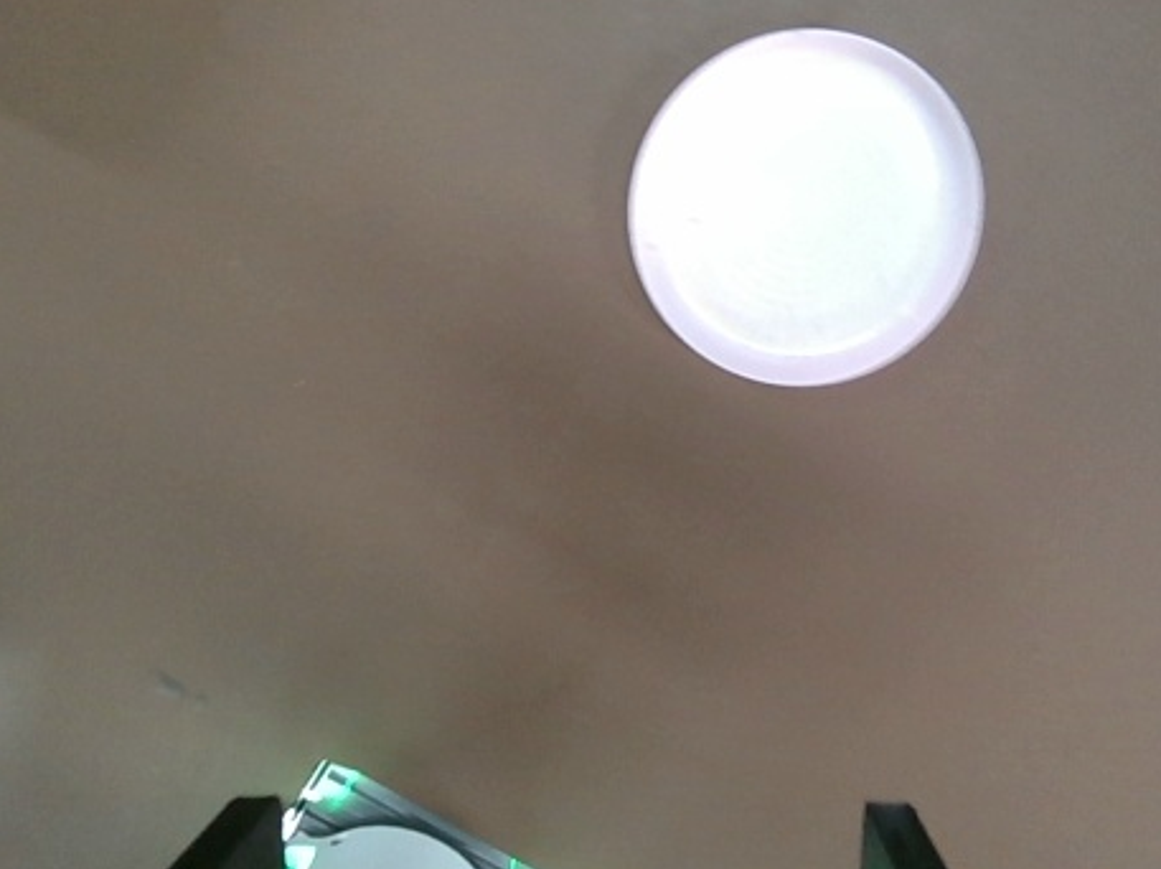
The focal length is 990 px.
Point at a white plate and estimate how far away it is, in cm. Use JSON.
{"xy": [809, 166], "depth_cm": 52.7}
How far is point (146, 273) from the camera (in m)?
0.578
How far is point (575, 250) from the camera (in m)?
0.556
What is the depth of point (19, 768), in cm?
70.6
